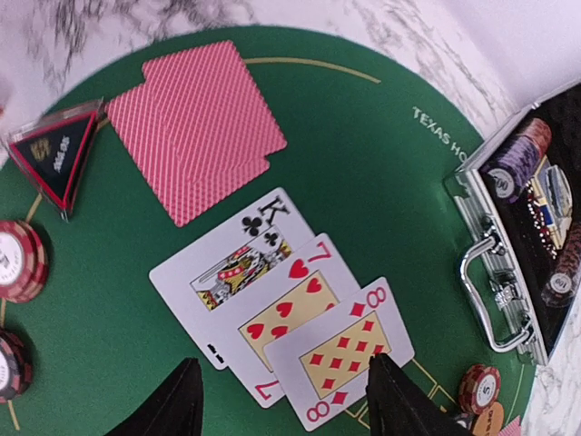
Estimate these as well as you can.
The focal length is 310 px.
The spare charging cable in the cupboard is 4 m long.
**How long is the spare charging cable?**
4 m

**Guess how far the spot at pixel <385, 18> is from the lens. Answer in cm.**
~25.8cm

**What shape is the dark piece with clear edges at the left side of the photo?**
It is triangular.

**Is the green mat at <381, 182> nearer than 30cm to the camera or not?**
Yes

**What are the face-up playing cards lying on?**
A green mat

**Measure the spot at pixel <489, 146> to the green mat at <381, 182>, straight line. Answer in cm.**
~11.4cm

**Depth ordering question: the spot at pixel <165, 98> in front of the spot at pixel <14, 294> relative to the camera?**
No

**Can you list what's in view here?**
There are face-up and face-down playing cards, poker chips, a dark triangular piece, a green mat, a silver case with a handle, a marbled white surface and two dark gripper fingers.

